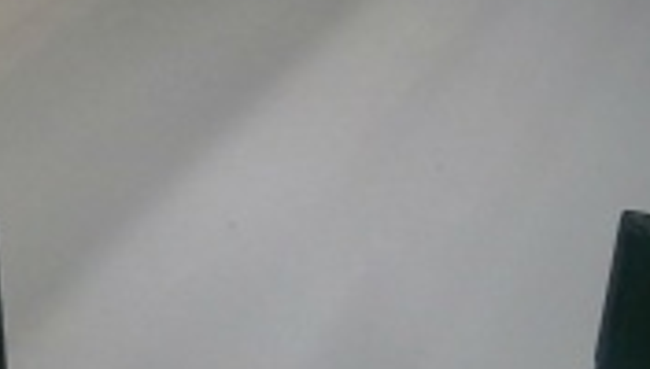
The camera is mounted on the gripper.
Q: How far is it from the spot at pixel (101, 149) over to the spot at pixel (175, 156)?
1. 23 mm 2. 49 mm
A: 1. 23 mm
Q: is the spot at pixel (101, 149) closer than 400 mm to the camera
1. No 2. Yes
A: 2. Yes
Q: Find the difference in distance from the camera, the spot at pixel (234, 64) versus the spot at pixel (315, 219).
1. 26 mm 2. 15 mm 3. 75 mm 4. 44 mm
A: 4. 44 mm
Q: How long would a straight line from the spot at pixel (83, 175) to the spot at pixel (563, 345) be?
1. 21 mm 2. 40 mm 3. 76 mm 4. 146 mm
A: 4. 146 mm
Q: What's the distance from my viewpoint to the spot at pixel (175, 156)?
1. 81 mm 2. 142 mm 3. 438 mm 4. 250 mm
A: 4. 250 mm
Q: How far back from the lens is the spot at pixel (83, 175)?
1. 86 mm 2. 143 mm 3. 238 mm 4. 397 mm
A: 3. 238 mm
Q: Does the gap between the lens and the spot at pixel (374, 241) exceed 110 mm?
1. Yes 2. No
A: 1. Yes
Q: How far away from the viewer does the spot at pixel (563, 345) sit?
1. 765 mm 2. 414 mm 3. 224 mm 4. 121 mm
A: 3. 224 mm
